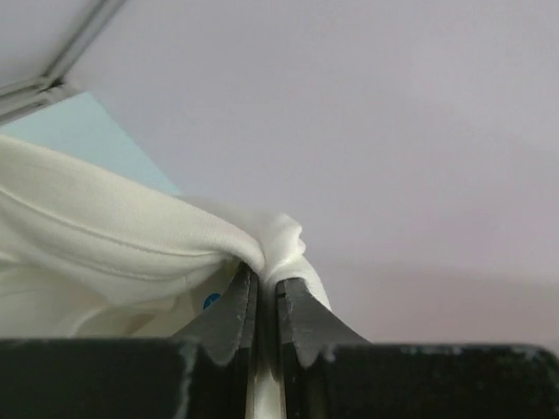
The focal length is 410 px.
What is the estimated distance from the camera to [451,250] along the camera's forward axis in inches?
28.35

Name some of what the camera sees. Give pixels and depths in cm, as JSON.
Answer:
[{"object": "cloth", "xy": [60, 238], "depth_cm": 14.6}]

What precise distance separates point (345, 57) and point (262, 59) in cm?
12.4

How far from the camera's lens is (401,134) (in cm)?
63.8

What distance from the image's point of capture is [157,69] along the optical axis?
0.665 metres

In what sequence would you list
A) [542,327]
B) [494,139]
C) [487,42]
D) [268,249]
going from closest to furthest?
[268,249] < [487,42] < [494,139] < [542,327]

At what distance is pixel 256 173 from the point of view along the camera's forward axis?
2.361ft

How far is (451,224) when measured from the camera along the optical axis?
2.280ft

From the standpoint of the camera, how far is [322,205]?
725mm

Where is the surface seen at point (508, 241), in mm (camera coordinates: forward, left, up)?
(690, -384, -53)

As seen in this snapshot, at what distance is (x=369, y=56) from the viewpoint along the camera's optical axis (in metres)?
0.593

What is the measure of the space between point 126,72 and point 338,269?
511mm

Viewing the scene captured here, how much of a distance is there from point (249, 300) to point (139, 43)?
653 mm

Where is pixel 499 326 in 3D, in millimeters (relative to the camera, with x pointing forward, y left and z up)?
(778, -420, -223)

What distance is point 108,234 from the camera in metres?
0.143

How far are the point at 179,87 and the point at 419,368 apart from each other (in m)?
0.696

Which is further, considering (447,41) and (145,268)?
(447,41)

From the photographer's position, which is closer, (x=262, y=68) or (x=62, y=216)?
(x=62, y=216)
